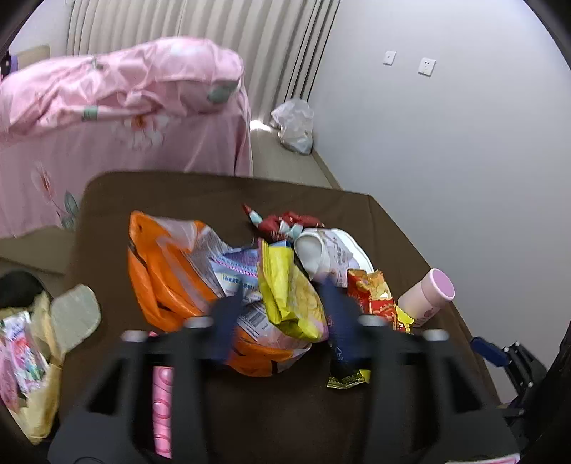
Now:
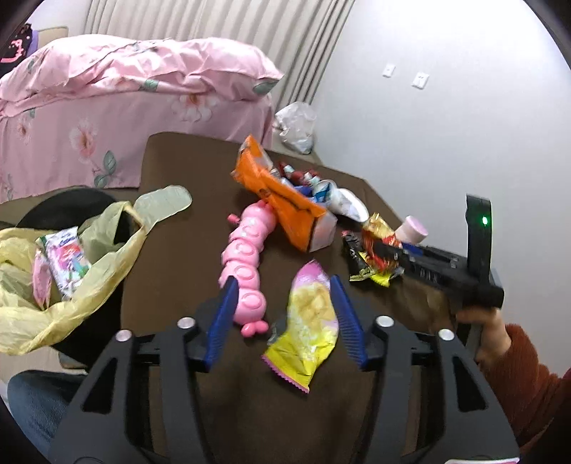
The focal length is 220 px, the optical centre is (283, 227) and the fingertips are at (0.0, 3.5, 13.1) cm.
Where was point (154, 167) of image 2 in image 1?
[79, 239]
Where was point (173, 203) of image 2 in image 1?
[80, 321]
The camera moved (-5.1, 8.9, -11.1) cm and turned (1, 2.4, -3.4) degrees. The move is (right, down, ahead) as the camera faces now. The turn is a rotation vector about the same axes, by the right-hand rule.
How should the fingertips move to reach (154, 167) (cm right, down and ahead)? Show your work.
In image 1: (79, 239)
Lens distortion: too large to triangulate
Estimated depth ≈ 25.9 cm
Right of the camera ≈ -17.8 cm
Down from the camera ≈ -8.4 cm
Offset = (right, down, depth) - fingertips = (-17.8, -8.4, 25.9) - (0.0, 3.5, 13.1) = (-17.8, -11.9, 12.8) cm
Between the fingers? no
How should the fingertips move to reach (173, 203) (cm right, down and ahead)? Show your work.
In image 1: (80, 321)
Lens distortion: too large to triangulate
Estimated depth ≈ 20.8 cm
Right of the camera ≈ -11.3 cm
Down from the camera ≈ -2.6 cm
Offset = (right, down, depth) - fingertips = (-11.3, -2.6, 20.8) - (0.0, 3.5, 13.1) = (-11.3, -6.1, 7.7) cm
Between the fingers? no
